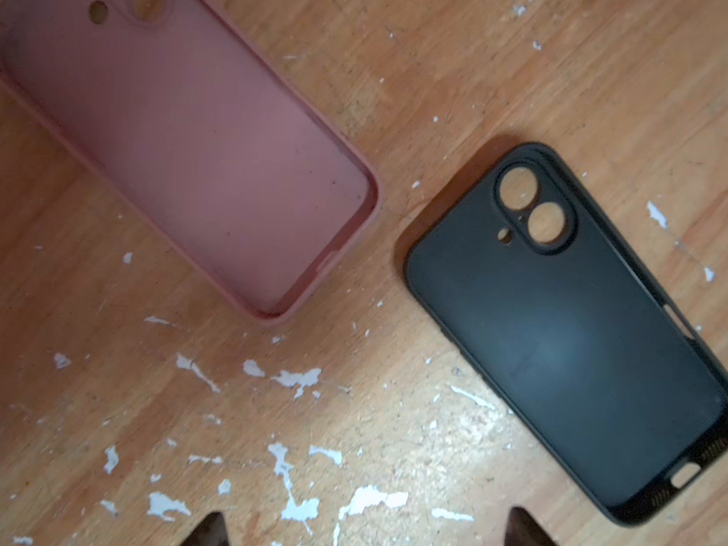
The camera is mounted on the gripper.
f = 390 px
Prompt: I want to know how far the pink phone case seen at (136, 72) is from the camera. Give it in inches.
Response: 6.0 in

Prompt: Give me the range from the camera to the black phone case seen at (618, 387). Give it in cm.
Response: 16.4 cm

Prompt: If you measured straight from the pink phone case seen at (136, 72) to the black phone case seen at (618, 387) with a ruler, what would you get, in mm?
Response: 229 mm

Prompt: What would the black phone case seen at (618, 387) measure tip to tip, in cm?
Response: 14.6 cm

